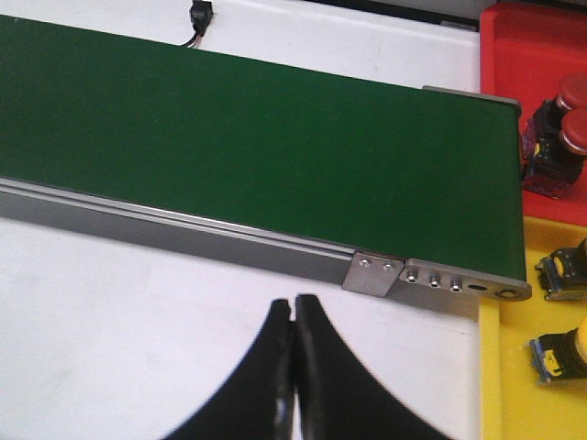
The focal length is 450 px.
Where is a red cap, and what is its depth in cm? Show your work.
Pixel: (573, 126)
Opposite edges: (573, 109), (573, 152)
Size in pixels = 152 - 109 = 43 px
Real size ≈ 3.4 cm
Depth = focal length × real size / size in pixels = 450 × 3.4 / 43 = 35.6 cm
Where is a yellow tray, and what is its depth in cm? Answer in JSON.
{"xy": [520, 408], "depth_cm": 31.1}
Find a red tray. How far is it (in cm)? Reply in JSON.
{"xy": [533, 45], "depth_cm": 48.0}
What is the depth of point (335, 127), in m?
0.338
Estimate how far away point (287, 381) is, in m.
0.077
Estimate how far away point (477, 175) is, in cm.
32.2
